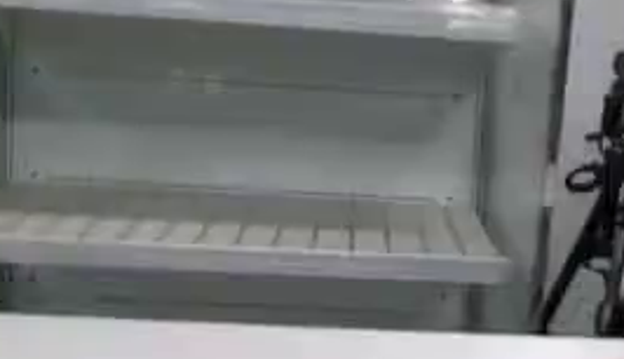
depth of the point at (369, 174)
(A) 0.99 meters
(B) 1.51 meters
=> B
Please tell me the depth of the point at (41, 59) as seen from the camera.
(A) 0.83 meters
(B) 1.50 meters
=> B
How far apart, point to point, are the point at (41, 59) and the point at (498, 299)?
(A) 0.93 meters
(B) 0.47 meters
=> A
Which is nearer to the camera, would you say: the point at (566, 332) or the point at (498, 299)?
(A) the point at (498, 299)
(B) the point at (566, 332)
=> A
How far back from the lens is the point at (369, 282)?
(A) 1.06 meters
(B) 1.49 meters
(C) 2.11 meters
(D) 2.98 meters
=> B
